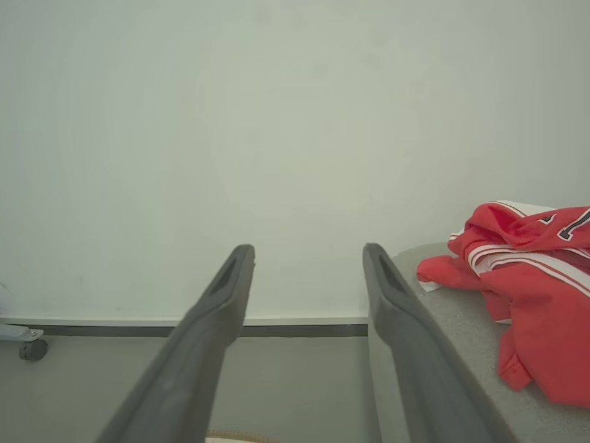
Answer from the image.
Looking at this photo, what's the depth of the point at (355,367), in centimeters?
67.7

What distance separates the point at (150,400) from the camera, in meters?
0.061

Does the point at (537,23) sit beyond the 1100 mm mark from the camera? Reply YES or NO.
NO.

